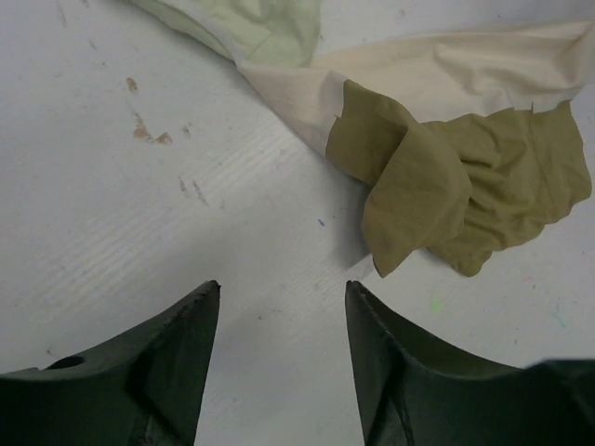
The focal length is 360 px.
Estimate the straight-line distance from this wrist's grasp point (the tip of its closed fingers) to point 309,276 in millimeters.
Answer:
108

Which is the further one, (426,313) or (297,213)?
(426,313)

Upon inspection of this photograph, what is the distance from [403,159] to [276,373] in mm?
164

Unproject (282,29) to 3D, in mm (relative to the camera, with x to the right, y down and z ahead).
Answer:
(-14, -125, 228)

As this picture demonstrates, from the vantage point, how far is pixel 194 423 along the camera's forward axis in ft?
0.364

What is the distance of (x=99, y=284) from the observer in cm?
21.6

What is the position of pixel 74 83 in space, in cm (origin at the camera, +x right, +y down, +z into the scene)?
(-13.7, -8.6, 21.5)

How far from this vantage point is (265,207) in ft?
0.810

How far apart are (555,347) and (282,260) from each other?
26.4 centimetres

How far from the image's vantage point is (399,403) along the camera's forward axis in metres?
0.073

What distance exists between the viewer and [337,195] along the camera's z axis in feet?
0.862

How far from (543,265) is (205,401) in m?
0.299

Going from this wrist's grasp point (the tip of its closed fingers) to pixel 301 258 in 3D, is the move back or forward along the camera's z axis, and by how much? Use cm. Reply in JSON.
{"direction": "forward", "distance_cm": 10.5}

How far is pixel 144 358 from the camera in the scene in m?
0.075

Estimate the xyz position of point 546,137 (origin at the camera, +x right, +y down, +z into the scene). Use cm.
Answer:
(21.7, -8.0, 32.1)

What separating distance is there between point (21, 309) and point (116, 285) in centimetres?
5.1

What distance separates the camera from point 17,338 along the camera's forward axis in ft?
0.667

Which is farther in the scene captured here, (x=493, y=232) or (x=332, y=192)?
(x=493, y=232)

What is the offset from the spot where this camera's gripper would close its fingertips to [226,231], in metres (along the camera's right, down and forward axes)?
(-0.043, -0.021, 0.091)

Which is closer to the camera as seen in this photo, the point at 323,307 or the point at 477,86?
the point at 323,307

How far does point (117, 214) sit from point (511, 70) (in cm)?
33.6

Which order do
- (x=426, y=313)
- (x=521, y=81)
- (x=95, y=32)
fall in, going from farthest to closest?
(x=521, y=81), (x=426, y=313), (x=95, y=32)

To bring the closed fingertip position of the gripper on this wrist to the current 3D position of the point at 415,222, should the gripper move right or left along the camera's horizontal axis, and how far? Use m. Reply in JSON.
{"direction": "right", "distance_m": 0.077}

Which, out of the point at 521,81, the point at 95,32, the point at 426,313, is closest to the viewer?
the point at 95,32

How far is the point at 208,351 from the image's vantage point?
0.422 feet

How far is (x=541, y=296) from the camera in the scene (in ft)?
1.038

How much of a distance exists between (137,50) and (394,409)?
0.245 metres
